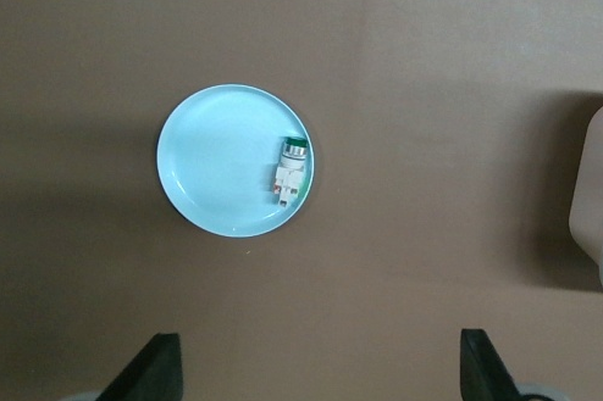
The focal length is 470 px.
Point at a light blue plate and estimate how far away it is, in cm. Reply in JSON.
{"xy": [222, 137], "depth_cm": 56.7}
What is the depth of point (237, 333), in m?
0.623
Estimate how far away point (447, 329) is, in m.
0.627
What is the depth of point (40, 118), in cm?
56.1
